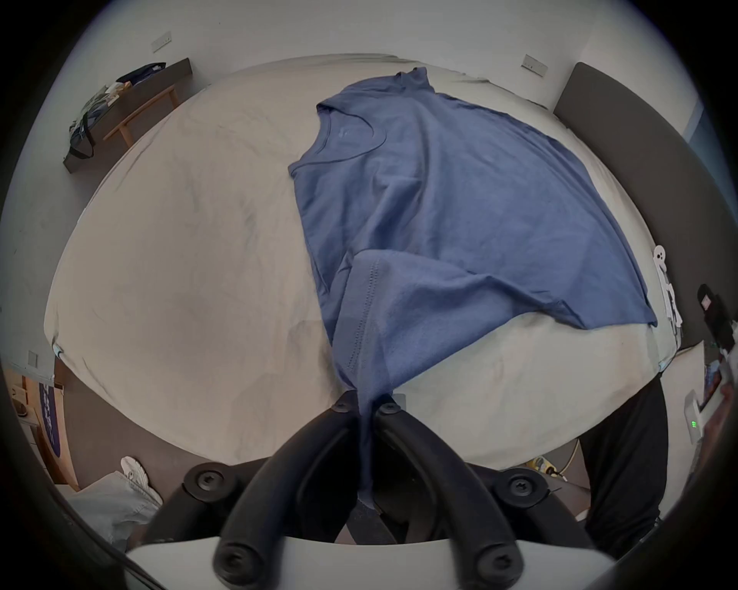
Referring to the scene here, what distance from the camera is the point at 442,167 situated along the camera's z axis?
227mm

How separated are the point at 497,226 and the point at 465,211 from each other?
40 mm

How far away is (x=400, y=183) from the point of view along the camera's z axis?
0.203m

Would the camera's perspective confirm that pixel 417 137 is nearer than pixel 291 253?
No

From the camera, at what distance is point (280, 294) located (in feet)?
0.551

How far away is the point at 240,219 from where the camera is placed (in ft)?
0.594

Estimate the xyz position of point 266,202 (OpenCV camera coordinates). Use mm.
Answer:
(-102, -94, 190)

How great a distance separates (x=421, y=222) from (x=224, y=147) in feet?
1.044

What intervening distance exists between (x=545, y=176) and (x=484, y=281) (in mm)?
311

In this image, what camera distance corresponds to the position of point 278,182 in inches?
7.95

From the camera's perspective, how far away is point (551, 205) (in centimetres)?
23.5

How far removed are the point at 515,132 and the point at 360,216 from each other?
469mm

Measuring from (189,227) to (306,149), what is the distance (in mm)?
167

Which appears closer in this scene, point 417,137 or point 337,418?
point 337,418

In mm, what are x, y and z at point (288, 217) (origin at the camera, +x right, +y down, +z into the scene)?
(-74, -72, 184)

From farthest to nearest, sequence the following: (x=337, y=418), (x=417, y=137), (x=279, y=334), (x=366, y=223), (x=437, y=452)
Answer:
(x=417, y=137)
(x=366, y=223)
(x=279, y=334)
(x=337, y=418)
(x=437, y=452)

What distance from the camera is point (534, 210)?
8.87 inches

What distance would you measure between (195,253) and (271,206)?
8.9cm

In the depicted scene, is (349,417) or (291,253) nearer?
(349,417)

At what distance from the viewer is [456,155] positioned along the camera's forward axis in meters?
0.246

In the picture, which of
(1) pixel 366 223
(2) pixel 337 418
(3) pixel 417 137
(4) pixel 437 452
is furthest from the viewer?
(3) pixel 417 137

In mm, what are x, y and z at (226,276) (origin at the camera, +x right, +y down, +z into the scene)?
(-122, -17, 161)

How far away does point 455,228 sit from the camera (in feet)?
0.652
